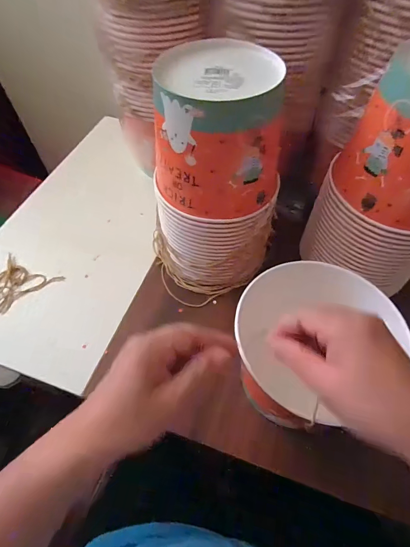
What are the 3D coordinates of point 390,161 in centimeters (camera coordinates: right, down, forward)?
(18.4, -11.1, 31.7)

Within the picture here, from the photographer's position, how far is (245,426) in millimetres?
392

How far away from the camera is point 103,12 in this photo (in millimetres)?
416

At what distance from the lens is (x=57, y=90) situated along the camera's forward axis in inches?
42.12

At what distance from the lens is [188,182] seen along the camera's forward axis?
1.157 feet

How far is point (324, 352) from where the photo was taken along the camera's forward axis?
0.727ft

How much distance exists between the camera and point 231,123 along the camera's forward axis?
302mm

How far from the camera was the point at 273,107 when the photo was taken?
0.313 m

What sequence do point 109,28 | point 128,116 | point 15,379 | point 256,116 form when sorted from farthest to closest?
point 15,379, point 128,116, point 109,28, point 256,116

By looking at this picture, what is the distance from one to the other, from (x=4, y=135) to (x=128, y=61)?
797 millimetres

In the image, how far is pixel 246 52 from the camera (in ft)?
1.111

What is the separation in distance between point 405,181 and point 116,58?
413 mm

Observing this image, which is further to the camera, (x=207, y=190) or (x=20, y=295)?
(x=20, y=295)

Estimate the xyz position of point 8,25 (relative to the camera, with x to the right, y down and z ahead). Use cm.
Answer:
(-54.2, -68.4, 88.6)

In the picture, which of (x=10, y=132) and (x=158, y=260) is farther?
(x=10, y=132)

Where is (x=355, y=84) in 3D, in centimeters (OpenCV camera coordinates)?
(19.0, -23.9, 40.6)

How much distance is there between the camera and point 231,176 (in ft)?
1.112

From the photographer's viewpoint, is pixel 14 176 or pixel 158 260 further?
pixel 14 176

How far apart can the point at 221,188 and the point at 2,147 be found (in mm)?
1019

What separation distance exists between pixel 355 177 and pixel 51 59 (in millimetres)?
1074

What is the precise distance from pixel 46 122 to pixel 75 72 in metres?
0.193

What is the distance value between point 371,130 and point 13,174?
1.156 metres

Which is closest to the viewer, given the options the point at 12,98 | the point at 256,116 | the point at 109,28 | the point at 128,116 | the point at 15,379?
the point at 256,116
